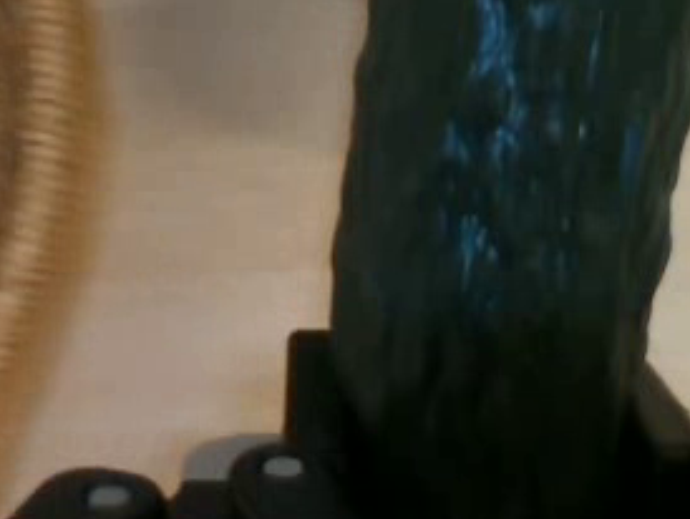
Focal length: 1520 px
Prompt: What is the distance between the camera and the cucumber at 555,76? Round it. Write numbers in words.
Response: fourteen centimetres

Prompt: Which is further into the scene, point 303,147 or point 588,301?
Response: point 303,147

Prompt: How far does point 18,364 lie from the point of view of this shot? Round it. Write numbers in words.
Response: thirty-three centimetres

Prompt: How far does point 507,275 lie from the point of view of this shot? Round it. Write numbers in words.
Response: fifteen centimetres

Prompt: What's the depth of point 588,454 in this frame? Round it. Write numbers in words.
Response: sixteen centimetres

